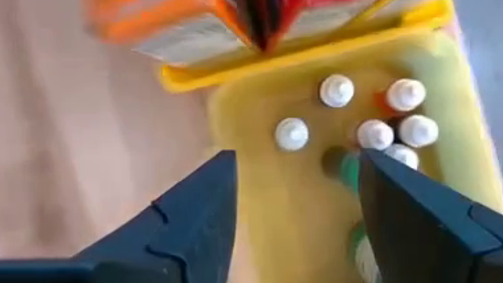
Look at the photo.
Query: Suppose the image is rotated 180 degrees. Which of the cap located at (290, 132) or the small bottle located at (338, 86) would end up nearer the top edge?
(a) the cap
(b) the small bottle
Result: a
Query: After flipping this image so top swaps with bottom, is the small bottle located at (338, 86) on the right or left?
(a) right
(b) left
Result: a
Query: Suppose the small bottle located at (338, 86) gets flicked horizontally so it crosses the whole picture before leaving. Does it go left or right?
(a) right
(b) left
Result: b
